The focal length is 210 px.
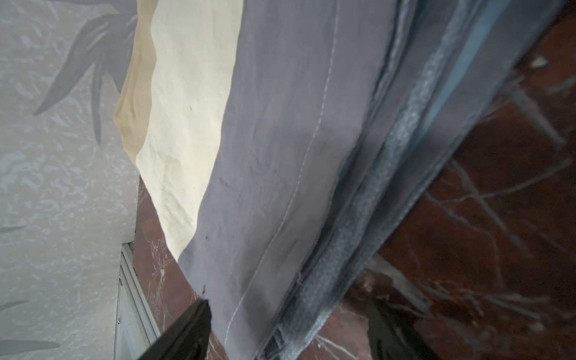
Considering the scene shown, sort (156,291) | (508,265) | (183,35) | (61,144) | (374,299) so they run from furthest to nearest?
(61,144)
(156,291)
(183,35)
(374,299)
(508,265)

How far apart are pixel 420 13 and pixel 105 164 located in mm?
476

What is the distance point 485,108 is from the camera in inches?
2.69

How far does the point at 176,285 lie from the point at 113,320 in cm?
39.0

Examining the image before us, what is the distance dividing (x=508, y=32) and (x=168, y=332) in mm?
137

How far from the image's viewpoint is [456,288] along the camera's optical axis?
7.4 centimetres

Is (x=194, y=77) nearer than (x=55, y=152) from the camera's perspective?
Yes

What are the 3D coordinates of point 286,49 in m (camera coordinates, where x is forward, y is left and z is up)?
(0.097, 0.001, 0.054)

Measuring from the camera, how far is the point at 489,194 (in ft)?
0.226

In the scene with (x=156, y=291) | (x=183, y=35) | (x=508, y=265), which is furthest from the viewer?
(x=156, y=291)

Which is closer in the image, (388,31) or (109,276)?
(388,31)

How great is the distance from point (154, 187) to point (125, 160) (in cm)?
24.0

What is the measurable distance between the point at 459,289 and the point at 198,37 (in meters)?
0.191

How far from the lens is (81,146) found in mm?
350

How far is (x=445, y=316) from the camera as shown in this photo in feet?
0.250

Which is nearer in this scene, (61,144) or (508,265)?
(508,265)

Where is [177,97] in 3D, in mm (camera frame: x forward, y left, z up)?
(183, 94, 65)

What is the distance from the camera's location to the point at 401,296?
8.6 cm

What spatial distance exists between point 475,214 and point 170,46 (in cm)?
21.9

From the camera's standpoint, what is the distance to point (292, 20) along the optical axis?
0.093 metres

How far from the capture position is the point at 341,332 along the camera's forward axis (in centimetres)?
10.4

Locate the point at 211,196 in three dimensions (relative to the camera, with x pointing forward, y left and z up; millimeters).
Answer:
(157, 56, -11)

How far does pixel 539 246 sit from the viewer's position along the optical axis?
6.2 centimetres
